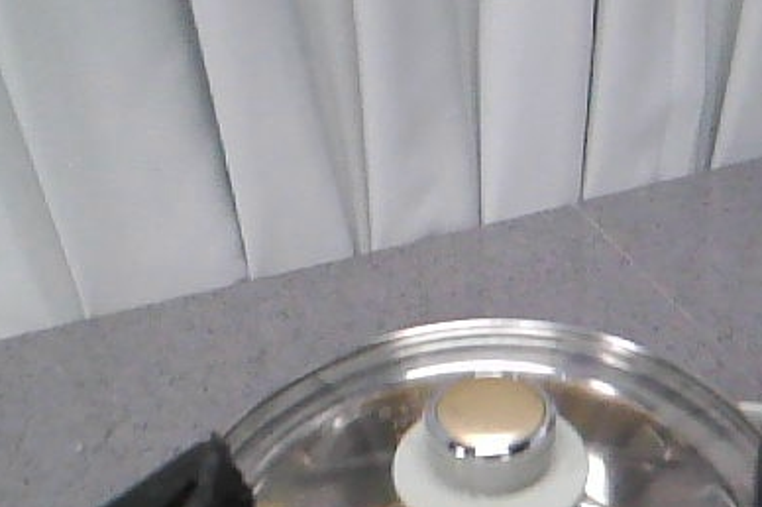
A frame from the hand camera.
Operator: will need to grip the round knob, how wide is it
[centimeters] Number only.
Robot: 4.1
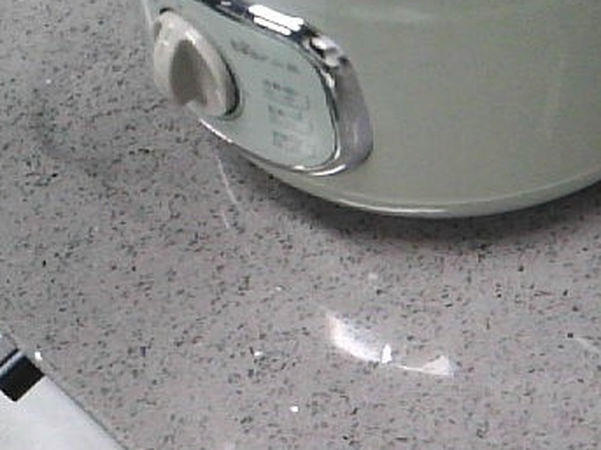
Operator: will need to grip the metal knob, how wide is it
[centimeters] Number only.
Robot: 3.7
